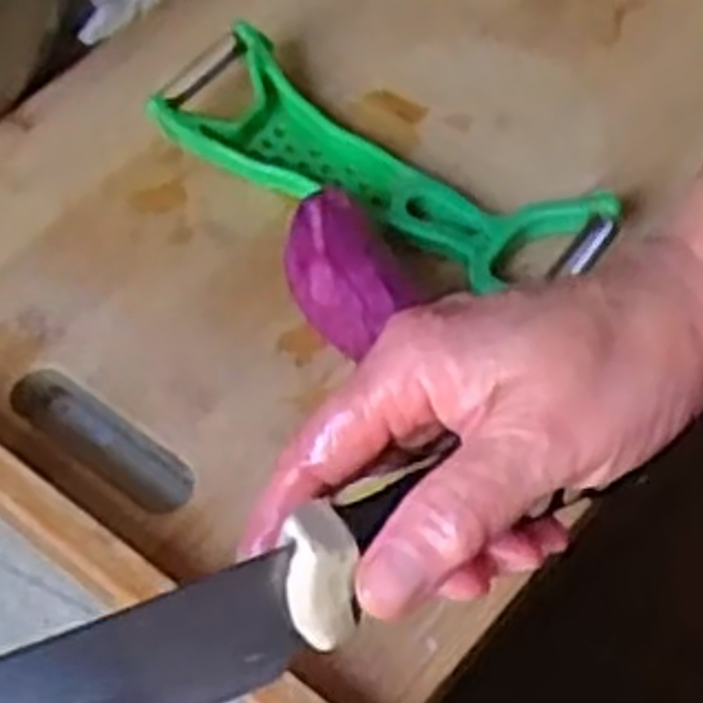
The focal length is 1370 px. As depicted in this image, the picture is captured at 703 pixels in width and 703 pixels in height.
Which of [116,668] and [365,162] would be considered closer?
[116,668]

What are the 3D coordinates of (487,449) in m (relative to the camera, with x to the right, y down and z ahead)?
(0.031, 0.022, 0.306)

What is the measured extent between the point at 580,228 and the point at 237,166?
14.3 cm

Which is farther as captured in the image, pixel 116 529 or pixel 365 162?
pixel 365 162

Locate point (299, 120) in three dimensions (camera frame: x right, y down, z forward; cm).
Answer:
(-2.1, -9.5, 56.5)

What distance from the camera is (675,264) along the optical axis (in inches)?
12.66

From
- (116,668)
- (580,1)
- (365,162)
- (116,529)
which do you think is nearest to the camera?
(116,668)

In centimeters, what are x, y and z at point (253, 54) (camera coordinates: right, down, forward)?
(-4.0, -12.2, 56.1)

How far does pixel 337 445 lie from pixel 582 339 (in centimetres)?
6.3

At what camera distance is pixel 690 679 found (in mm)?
1269

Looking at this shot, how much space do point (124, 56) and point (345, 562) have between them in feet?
1.165

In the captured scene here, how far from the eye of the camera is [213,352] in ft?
1.646

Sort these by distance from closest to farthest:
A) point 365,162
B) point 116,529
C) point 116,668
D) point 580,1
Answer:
point 116,668 < point 116,529 < point 365,162 < point 580,1

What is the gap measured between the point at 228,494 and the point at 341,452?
0.460ft

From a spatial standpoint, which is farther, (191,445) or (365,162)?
(365,162)

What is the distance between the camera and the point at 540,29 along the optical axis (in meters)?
0.600

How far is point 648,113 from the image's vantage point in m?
0.558

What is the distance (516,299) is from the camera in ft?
1.042

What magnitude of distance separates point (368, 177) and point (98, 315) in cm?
12.0

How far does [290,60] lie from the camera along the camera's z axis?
23.11 inches

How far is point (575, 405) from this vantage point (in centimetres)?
30.7

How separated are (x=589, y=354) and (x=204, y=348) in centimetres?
22.2

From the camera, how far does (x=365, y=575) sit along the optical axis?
12.07 inches
